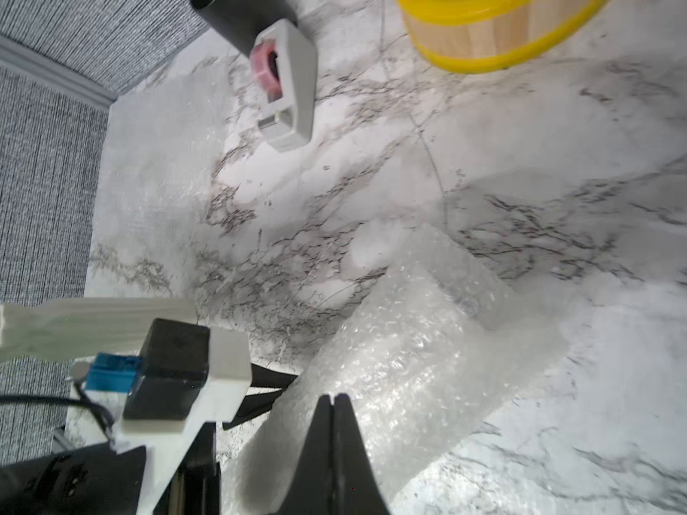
The depth of the surface at (10,74) exceeds that of the grey tape dispenser at (289,89) by 0.27 metres.
The depth of the short white ribbed vase at (89,328) exceeds that of the surface at (430,131) by 0.04 metres.
The depth of the surface at (377,184) exceeds that of the surface at (204,366) by 0.16 metres.
The depth of the surface at (108,145) exceeds that of the surface at (329,234) by 0.34 metres.
The segment joining the grey tape dispenser at (289,89) and the short white ribbed vase at (89,328) has a length of 0.31 metres.
The camera sees the surface at (631,373) at a depth of 0.18 metres.
